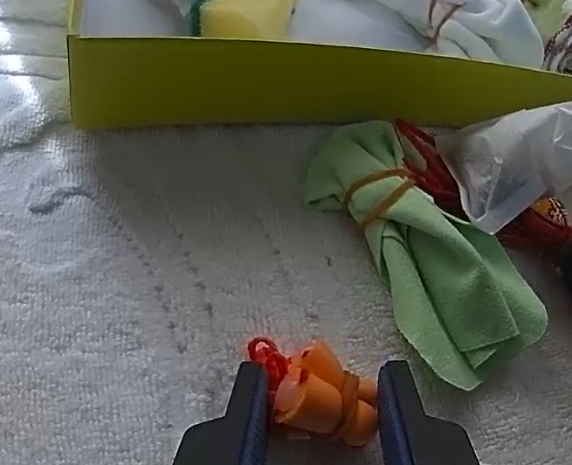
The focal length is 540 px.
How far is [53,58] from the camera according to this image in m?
0.184

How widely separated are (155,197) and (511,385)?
0.386 ft

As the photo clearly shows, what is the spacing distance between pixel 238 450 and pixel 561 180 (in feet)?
0.412

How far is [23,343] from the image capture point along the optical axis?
121 millimetres

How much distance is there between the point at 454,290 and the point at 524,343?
26mm

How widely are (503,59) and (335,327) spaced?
140 mm

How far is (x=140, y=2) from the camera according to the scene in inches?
8.10

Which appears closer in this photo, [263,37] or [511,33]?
[263,37]

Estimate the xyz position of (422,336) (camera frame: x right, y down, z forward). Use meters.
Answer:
(0.035, 0.027, 0.133)

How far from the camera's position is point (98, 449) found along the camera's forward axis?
11.0cm

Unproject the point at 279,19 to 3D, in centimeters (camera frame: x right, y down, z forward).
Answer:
(-0.3, -7.3, 17.5)

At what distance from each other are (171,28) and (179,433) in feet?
0.495

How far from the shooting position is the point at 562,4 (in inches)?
8.57

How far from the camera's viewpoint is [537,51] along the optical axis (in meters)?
0.201

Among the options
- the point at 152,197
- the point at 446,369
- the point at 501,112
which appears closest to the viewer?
the point at 446,369

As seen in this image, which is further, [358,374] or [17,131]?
[17,131]

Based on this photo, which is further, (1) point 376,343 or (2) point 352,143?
(2) point 352,143

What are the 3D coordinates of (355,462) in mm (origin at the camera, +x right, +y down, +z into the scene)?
(16, 55, 120)

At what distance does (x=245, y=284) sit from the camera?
14.5cm

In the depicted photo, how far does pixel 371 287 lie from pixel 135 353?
0.225 ft

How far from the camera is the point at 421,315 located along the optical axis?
0.447 feet

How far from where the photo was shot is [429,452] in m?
0.084

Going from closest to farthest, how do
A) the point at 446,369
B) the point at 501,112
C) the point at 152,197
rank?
the point at 446,369 < the point at 152,197 < the point at 501,112
